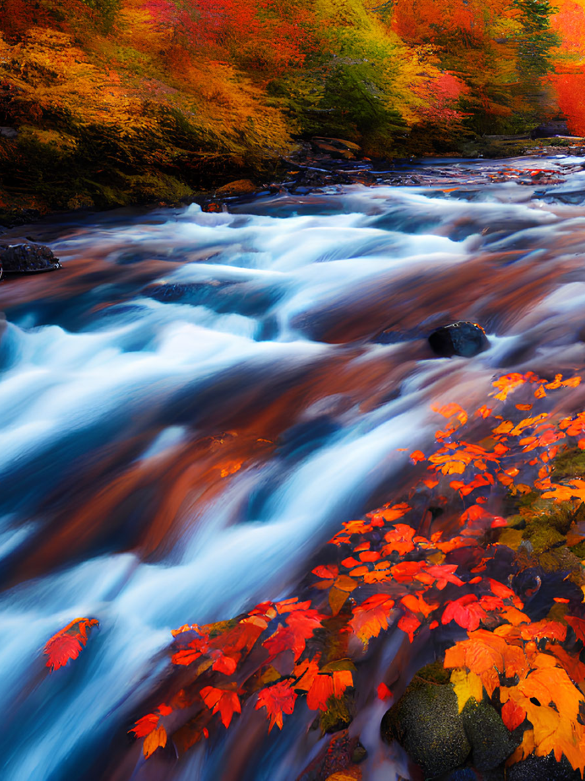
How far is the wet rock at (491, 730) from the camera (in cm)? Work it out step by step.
Edges: (463, 709), (512, 752)
True span ≈ 27.0 cm
Span in the image = √((512 - 463)² + (752 - 709)²) = 65 px
Focal length ≈ 540 px
Depth = focal length × true span / span in the image = 540 × 27.0 / 65 = 224.3 cm
